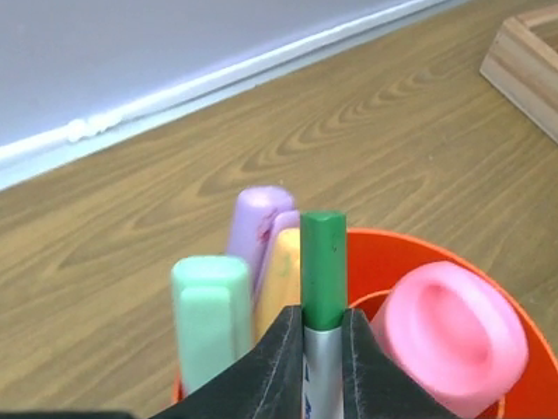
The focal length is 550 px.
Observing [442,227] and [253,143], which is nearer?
[442,227]

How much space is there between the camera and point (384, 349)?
0.467 feet

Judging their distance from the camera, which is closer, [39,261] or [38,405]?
[38,405]

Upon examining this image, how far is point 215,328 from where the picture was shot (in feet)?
0.549

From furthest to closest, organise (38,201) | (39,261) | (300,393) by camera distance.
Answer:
(38,201) → (39,261) → (300,393)

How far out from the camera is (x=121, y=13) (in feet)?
1.184

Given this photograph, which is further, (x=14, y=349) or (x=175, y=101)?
(x=175, y=101)

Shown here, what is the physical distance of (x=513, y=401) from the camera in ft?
0.732

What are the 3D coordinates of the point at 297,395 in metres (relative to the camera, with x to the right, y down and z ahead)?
(0.004, 0.041, 0.119)

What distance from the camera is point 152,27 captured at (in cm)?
38.2

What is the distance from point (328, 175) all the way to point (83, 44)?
0.566 ft

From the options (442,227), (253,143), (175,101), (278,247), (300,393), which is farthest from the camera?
(175,101)

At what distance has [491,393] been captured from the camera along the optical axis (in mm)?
133

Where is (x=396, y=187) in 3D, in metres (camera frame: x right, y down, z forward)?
(0.083, -0.016, 0.382)

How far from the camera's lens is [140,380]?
0.279m

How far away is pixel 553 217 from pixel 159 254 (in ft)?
0.905

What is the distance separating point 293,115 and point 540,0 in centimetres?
35.8

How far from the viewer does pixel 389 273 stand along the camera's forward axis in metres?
0.243

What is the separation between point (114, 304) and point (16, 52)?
0.155 m

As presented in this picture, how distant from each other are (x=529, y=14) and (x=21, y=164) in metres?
0.405

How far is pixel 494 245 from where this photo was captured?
0.359 m

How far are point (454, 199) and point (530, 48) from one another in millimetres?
150

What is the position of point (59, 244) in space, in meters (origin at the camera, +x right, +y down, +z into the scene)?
(-0.122, 0.020, 0.323)
